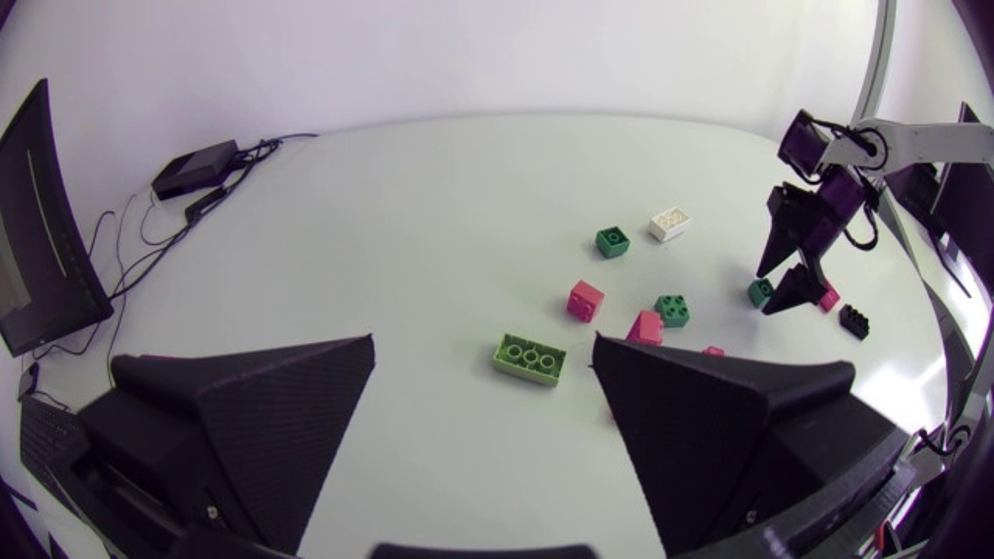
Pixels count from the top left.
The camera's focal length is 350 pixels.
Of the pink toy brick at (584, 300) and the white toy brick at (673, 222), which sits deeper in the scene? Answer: The white toy brick.
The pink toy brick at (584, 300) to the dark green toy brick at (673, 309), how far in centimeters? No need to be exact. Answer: ~10 cm.
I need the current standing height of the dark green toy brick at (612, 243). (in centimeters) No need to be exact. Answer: ~2 cm.
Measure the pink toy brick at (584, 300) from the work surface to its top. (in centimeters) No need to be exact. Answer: ~3 cm.
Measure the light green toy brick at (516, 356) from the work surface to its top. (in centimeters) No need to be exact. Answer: ~2 cm.
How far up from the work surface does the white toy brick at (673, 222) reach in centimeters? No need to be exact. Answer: ~2 cm.
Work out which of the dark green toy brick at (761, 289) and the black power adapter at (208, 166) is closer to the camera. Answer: The dark green toy brick.
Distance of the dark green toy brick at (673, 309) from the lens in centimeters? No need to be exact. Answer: ~34 cm.
